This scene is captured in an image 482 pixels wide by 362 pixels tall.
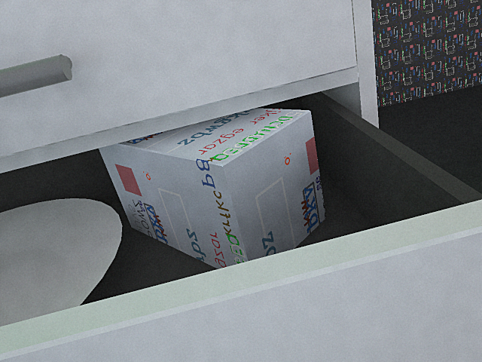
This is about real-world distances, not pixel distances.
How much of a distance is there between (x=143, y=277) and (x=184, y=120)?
0.317ft

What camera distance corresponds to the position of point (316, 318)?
0.316 ft

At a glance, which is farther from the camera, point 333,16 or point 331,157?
point 331,157

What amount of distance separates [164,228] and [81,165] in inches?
4.54

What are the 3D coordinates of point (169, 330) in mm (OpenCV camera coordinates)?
(-17, 37, 92)

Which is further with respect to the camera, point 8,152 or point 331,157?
point 331,157

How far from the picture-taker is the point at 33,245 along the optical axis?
11.01 inches

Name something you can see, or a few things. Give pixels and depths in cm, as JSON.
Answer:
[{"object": "box", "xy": [224, 185], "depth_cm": 17.1}]

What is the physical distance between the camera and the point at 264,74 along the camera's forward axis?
20.1cm

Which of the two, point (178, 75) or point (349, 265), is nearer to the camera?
point (349, 265)

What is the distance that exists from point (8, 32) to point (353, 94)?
190 mm

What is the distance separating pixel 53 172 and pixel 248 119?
18.6 centimetres

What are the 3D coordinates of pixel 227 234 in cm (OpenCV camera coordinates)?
(-0.7, 2.7, 18.9)

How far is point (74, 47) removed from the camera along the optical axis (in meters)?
0.184

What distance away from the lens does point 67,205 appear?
296 mm

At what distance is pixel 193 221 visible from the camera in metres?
0.207

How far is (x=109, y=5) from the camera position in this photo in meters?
0.178

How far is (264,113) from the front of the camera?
217 millimetres
